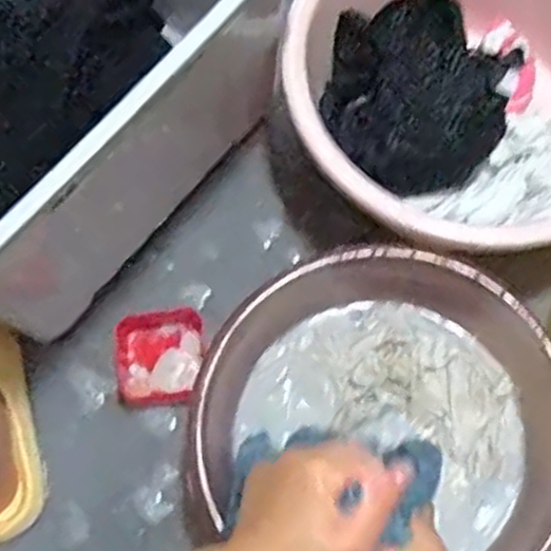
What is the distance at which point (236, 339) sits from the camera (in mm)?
734

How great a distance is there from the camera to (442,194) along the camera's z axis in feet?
2.647

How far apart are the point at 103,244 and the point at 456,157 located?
1.248ft

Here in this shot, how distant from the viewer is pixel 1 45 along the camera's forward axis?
2.505 ft

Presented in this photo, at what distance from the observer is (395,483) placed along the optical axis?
0.439 m

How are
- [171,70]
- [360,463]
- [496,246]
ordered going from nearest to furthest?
[360,463], [171,70], [496,246]

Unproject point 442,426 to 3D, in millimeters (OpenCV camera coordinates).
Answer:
(163, 147, 742)

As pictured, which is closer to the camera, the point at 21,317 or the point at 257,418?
the point at 257,418

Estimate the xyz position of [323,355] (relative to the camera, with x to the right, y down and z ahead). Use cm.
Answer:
(4.8, 7.8, 76.4)

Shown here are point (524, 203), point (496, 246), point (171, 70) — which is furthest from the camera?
point (524, 203)

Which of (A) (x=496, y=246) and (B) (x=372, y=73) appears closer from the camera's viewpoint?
(A) (x=496, y=246)

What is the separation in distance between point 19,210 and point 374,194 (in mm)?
315

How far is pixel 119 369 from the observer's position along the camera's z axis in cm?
82.3

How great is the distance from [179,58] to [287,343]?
29.3 centimetres

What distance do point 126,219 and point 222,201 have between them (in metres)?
0.109

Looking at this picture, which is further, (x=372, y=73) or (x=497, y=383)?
(x=372, y=73)

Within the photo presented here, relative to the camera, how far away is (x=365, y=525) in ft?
1.399

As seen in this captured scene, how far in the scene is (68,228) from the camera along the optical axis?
32.35 inches

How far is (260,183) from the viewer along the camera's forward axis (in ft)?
2.934

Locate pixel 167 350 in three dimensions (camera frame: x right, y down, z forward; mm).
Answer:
(-112, 79, 832)

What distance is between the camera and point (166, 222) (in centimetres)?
87.1

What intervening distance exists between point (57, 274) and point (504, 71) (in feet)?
1.707

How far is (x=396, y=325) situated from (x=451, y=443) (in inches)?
5.00
